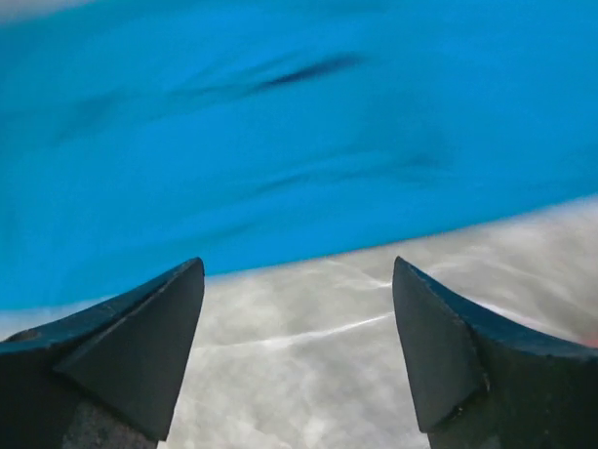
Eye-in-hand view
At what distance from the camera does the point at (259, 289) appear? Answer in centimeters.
29.0 cm.
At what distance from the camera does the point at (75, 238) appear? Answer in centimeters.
31.0 cm.
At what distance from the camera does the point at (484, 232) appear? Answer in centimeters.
26.2 cm.
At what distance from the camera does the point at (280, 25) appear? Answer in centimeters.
27.1 cm.
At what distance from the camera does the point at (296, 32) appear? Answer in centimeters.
26.9 cm.
